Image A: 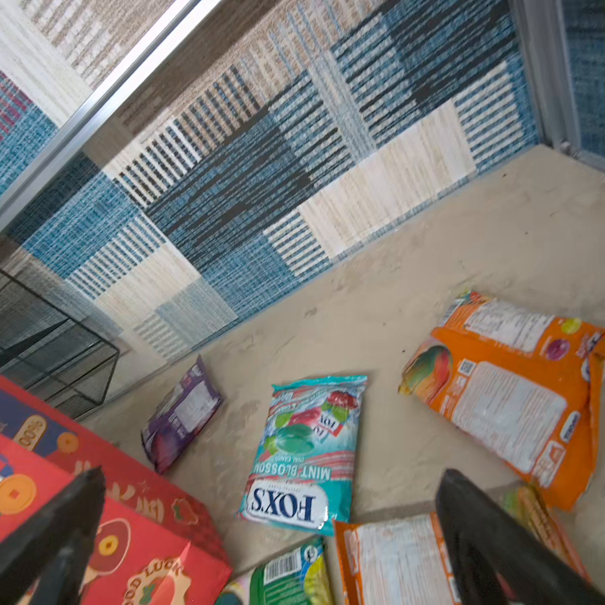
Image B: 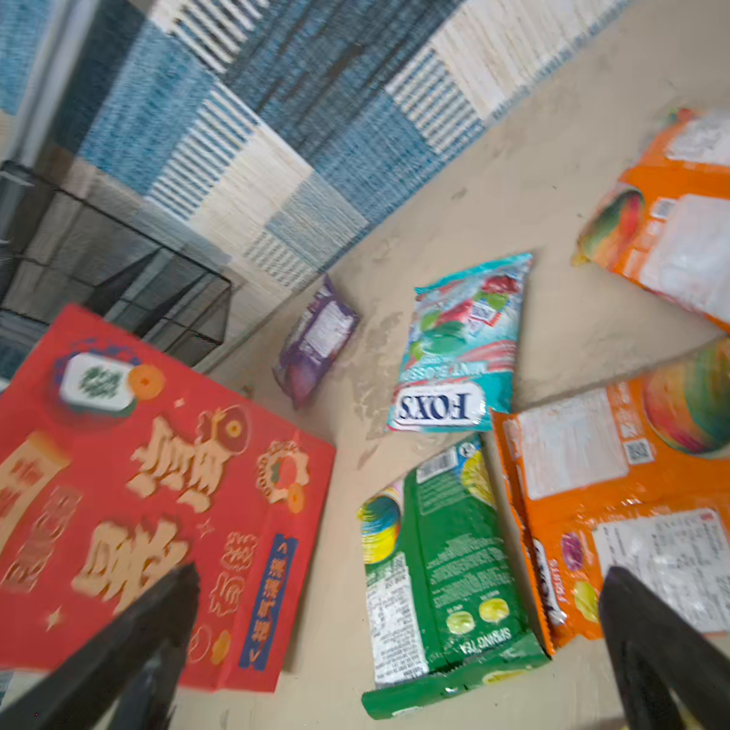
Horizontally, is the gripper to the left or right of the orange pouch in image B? left
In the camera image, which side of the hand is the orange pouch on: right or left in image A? right
